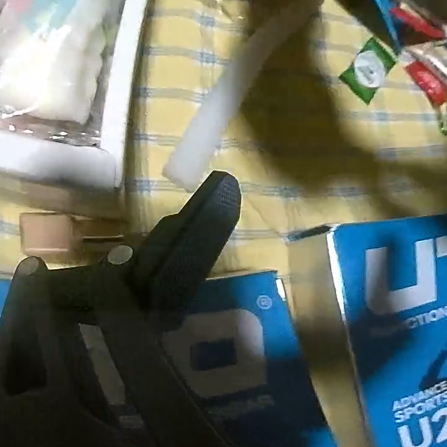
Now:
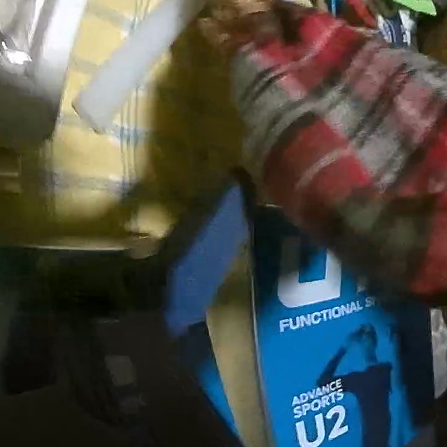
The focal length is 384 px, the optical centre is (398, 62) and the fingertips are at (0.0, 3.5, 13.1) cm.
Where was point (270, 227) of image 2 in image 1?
[352, 242]
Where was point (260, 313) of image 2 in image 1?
[352, 326]
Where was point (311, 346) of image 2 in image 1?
[409, 351]
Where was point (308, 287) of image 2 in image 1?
[399, 294]
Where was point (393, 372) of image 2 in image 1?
out of view
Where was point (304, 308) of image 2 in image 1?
[397, 315]
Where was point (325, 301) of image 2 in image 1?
[420, 306]
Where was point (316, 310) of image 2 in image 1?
[410, 315]
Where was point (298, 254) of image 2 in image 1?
[385, 263]
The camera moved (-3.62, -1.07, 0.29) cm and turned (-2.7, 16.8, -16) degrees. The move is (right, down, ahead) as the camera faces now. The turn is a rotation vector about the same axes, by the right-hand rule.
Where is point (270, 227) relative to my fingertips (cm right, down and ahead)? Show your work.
In image 1: (352, 242)
Lens distortion: large, but it mostly cancels out here
Corrected for the turn = (352, 242) rotated by (2.7, -16.8, 16) degrees = (182, 200)
Parallax in x = 182 - 270 = -88 px
Pixels from centre = 182 - 398 = -216 px
Depth = (focal length · move right - pixels from centre · move ahead) / parallax = (384 · (-3.62) - (-216) · 0.29) / (-88) = (-1390.08 - (-62.64)) / (-88) = -1327.44 / (-88) = 15.1 cm
Right of the camera ≈ -5.6 cm
Down from the camera ≈ 7.3 cm
From the fingertips = (right, down, depth) - fingertips = (-5.6, 7.3, 15.1) - (0.0, 3.5, 13.1) = (-5.6, 3.8, 2.0) cm
Would closing now pinch that exact spot? no
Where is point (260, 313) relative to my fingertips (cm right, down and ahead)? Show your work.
In image 1: (352, 326)
Lens distortion: large, but it mostly cancels out here
Corrected for the turn = (352, 326) rotated by (2.7, -16.8, 16) degrees = (157, 287)
Parallax in x = 157 - 260 = -103 px
Pixels from centre = 157 - 398 = -241 px
Depth = (focal length · move right - pixels from centre · move ahead) / parallax = (384 · (-3.62) - (-241) · 0.29) / (-103) = (-1390.08 - (-69.89)) / (-103) = -1320.19 / (-103) = 12.8 cm
Right of the camera ≈ -5.8 cm
Down from the camera ≈ 10.5 cm
From the fingertips = (right, down, depth) - fingertips = (-5.8, 10.5, 12.8) - (0.0, 3.5, 13.1) = (-5.8, 7.0, -0.3) cm
Would closing now pinch that exact spot? no
